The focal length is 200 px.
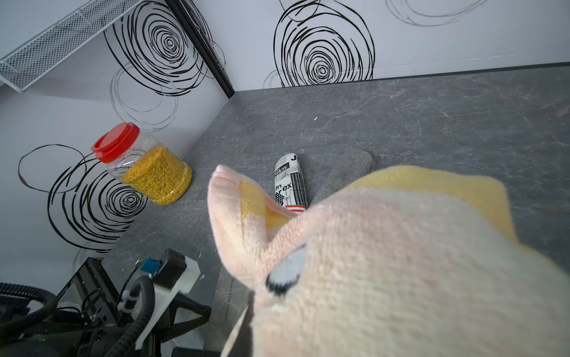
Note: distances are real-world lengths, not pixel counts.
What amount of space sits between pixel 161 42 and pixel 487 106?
0.868 m

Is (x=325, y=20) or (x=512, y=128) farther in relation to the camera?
(x=325, y=20)

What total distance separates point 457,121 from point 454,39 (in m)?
0.183

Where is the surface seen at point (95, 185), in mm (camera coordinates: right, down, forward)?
(-538, 21, 583)

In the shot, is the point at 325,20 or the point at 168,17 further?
the point at 168,17

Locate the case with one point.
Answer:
(231,296)

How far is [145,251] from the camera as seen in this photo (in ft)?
1.696

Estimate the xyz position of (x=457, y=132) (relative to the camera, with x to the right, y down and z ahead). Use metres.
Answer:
(0.314, -0.075, 0.350)

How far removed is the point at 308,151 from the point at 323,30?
0.313m

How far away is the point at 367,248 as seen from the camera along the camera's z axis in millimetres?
52

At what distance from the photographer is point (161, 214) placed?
1.889ft

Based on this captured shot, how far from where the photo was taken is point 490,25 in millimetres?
371

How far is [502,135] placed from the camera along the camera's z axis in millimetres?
317

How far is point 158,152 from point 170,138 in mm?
226

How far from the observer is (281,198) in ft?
1.273

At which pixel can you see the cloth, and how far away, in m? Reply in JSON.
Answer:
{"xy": [386, 262], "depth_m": 0.049}

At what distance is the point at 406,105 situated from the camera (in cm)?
42.8

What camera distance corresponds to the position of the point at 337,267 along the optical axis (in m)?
0.052

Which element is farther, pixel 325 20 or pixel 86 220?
pixel 86 220
